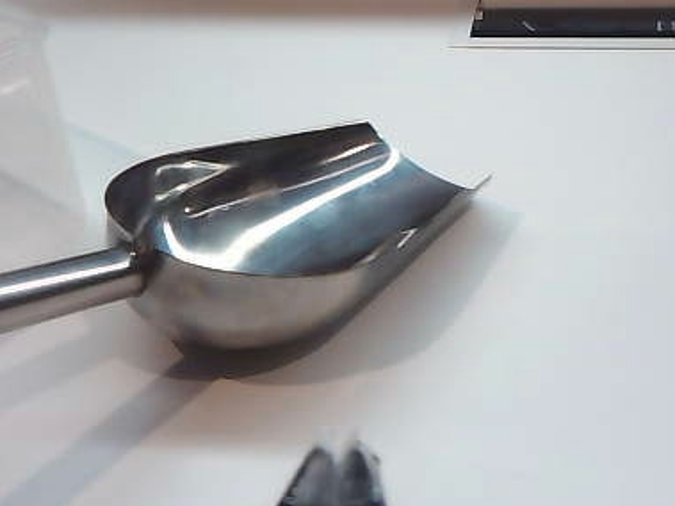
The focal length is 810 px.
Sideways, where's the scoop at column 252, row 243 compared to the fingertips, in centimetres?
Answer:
Looks like 6.3cm to the left.
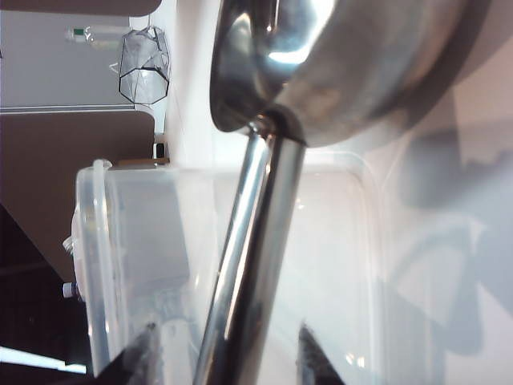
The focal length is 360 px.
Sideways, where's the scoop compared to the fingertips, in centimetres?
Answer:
Looks like 2.6cm to the right.
